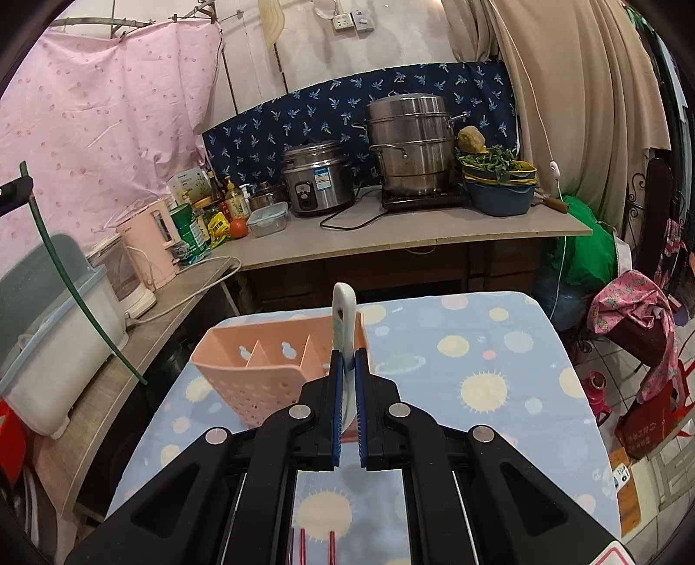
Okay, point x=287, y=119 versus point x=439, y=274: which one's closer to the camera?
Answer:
I'd say point x=439, y=274.
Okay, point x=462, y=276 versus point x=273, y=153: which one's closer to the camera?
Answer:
I'd say point x=462, y=276.
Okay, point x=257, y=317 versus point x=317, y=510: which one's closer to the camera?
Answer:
I'd say point x=317, y=510.
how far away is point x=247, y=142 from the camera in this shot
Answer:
Roughly 107.1 cm from the viewpoint.
